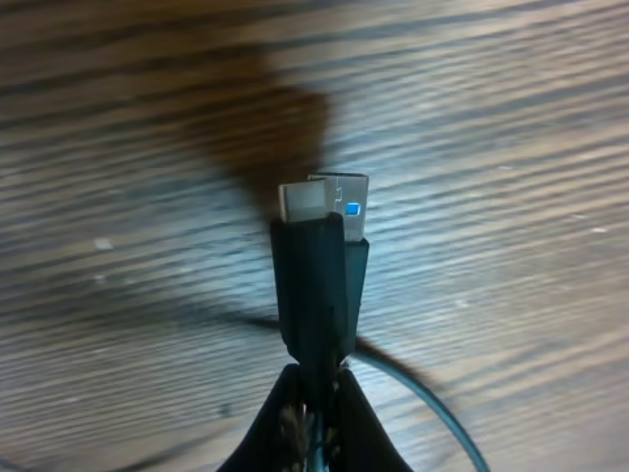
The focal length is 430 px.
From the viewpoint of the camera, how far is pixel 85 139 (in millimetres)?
86

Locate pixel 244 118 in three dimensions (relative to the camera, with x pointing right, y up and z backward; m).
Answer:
(-0.014, 0.024, -0.087)

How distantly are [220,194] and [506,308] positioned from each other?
0.093 meters

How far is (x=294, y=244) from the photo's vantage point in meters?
0.080

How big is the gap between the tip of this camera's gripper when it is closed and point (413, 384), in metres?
0.063

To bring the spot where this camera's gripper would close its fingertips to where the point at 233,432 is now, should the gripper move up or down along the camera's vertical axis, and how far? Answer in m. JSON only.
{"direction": "down", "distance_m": 0.036}

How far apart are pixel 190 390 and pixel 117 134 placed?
85 millimetres

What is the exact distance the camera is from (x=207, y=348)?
125mm

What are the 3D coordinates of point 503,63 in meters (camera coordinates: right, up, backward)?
(0.039, 0.035, -0.086)

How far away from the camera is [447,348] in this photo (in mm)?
138

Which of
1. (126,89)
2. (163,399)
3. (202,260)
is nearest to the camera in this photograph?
(126,89)

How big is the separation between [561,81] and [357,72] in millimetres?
45

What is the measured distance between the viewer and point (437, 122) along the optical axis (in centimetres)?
9.2

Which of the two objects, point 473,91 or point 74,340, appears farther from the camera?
point 74,340

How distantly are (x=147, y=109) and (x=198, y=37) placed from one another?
0.017 m

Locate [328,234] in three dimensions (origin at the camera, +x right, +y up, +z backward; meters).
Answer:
(0.003, 0.000, -0.081)

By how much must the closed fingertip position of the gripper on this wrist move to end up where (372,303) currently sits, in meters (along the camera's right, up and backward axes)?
(0.015, 0.015, -0.027)

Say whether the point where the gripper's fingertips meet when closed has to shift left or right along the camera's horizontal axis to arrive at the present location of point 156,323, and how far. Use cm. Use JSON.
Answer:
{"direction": "left", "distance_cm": 4.4}

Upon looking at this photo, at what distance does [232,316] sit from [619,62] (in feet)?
0.361

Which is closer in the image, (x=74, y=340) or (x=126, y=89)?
(x=126, y=89)

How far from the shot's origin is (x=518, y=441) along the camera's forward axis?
0.183m

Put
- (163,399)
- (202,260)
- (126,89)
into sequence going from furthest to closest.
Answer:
(163,399) > (202,260) > (126,89)

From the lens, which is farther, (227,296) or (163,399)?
(163,399)

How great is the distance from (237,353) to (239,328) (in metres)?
0.011

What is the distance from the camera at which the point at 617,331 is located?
0.475 feet

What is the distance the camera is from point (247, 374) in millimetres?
134

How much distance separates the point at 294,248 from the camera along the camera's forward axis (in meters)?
0.081
